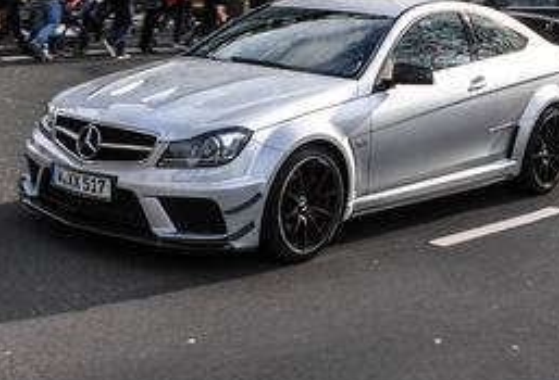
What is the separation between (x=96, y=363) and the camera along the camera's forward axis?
4882 millimetres

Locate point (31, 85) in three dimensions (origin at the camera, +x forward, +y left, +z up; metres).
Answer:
(13.69, 3.01, 1.26)

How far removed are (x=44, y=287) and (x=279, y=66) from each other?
2264 millimetres

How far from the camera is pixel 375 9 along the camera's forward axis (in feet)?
25.3

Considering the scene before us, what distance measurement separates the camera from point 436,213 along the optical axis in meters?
8.04

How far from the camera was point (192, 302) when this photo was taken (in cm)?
580

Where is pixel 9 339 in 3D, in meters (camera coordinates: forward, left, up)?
(5.11, 1.21, -0.68)

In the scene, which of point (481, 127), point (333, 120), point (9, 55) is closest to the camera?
point (333, 120)

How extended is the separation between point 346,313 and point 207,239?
898mm

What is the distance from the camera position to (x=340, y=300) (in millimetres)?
5990

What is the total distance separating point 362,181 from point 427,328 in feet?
5.04

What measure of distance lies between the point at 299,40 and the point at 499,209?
196 cm

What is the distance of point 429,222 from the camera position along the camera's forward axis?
7796 millimetres

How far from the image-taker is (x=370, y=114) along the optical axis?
273 inches

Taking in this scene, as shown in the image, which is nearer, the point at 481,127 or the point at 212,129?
the point at 212,129

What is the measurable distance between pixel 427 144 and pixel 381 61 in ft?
2.08

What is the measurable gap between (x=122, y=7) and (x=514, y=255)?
11323 mm

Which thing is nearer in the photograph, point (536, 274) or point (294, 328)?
point (294, 328)

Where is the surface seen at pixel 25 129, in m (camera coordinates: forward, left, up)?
(10.71, 2.41, 0.58)

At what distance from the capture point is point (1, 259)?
6351 millimetres

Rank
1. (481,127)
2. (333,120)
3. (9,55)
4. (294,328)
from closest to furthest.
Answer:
1. (294,328)
2. (333,120)
3. (481,127)
4. (9,55)

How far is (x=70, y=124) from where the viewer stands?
6.57m
